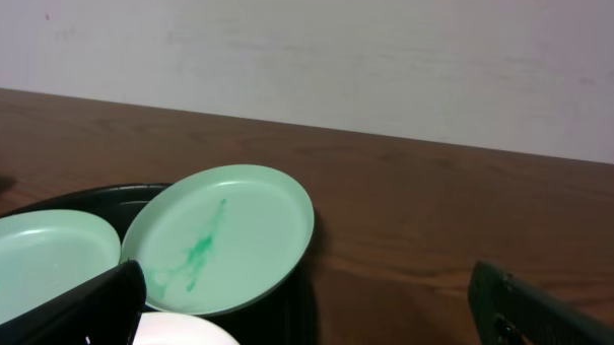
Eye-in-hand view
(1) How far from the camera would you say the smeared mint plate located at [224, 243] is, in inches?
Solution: 12.5 in.
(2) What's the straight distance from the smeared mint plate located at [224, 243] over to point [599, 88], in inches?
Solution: 22.1 in.
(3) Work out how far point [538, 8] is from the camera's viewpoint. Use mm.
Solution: 449 mm.
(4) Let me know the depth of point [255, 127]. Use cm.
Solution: 60.7 cm.
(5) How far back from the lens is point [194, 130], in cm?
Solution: 58.4 cm.
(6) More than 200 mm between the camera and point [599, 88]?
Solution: Yep.
